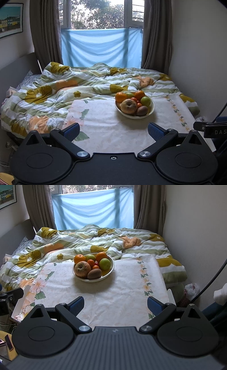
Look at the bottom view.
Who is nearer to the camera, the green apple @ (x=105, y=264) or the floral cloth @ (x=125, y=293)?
the floral cloth

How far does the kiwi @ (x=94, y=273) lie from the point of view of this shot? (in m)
0.417 meters

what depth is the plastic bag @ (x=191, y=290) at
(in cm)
69.2 centimeters

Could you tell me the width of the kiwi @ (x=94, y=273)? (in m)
0.040 meters

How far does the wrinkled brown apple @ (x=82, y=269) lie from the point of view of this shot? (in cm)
41.4 centimeters

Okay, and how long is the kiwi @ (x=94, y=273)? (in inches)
2.4 inches

